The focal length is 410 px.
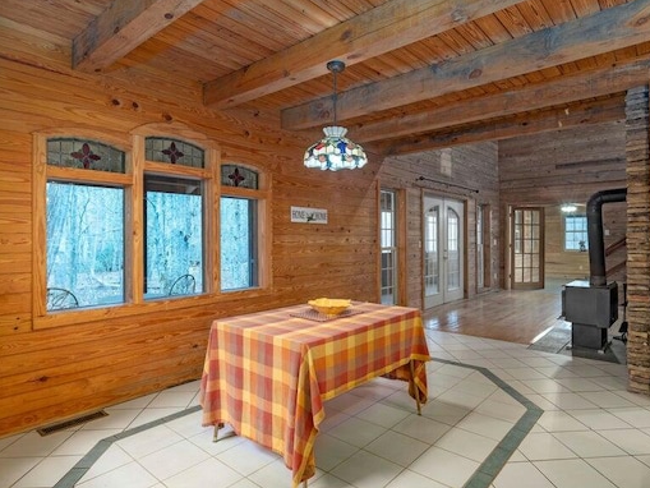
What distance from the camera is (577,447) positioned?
241 centimetres

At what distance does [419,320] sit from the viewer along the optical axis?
2915 millimetres

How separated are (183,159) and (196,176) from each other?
19 centimetres

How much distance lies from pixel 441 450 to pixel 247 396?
3.94ft

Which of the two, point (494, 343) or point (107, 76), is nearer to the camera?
point (107, 76)

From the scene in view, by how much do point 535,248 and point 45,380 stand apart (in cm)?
980

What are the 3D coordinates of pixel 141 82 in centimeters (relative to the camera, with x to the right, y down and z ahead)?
(-147, -130, 332)

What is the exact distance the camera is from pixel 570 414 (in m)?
2.86

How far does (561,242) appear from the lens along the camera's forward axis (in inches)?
433

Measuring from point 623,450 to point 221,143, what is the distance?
3811 mm

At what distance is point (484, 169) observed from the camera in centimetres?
896

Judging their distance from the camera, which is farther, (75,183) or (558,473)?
(75,183)

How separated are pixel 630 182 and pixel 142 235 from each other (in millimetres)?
3952

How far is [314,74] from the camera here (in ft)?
9.78

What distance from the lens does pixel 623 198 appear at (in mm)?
4352

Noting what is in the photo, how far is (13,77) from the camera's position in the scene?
2.72 meters

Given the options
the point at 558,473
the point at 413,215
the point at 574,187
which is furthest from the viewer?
the point at 574,187

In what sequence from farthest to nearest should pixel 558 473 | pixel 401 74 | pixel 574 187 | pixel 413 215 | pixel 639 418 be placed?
1. pixel 574 187
2. pixel 413 215
3. pixel 401 74
4. pixel 639 418
5. pixel 558 473

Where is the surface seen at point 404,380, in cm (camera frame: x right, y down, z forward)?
(60, 102, 305)

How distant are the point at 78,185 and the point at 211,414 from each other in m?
1.98

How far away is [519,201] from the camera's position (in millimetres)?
9358

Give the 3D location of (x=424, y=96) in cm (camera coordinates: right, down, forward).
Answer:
(82, -122, 331)

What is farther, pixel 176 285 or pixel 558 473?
pixel 176 285
